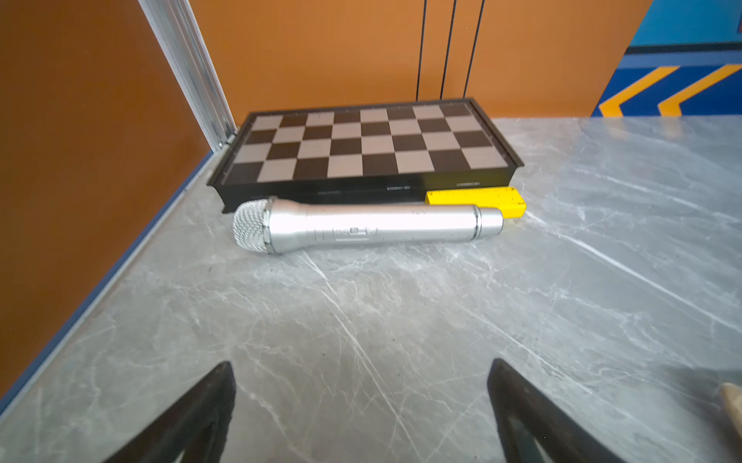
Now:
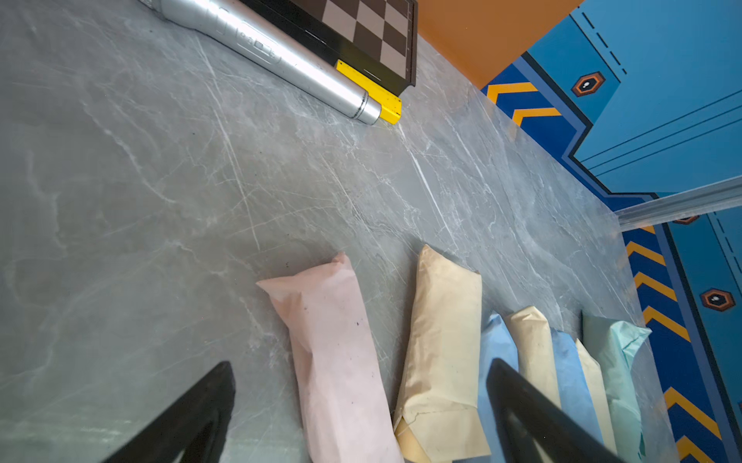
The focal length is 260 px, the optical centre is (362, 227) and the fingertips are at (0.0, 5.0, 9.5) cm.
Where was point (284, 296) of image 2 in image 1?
out of view
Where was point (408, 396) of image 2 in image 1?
out of view
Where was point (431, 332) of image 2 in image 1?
out of view
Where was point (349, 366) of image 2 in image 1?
out of view
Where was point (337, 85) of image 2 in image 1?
[441, 219]
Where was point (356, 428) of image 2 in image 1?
out of view
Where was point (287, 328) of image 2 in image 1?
out of view
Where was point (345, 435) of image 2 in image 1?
out of view
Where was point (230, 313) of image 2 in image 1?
out of view
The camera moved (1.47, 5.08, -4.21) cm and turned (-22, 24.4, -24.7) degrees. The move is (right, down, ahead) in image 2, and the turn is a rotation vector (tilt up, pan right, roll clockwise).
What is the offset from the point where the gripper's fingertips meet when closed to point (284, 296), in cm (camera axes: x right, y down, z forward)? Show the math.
Same point in image 1: out of view, so can't triangulate
Depth by eye ~ 17.3 cm
Right of the camera ~ -5.2 cm
Down from the camera ~ 4.3 cm
From the fingertips = (right, down, depth) - fingertips = (-5.2, 4.3, 17.3) - (0.0, 5.0, 9.5) = (-5.2, -0.7, 7.8) cm
Between the fingers? no
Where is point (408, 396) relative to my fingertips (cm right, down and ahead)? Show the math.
Same point in image 1: out of view, so can't triangulate
Depth by eye ~ 20.8 cm
Right of the camera ~ 3.7 cm
Down from the camera ~ 12.7 cm
From the fingertips = (right, down, depth) - fingertips = (3.7, 12.7, 20.8) - (0.0, 5.0, 9.5) = (3.7, 7.7, 11.3) cm
Between the fingers? no
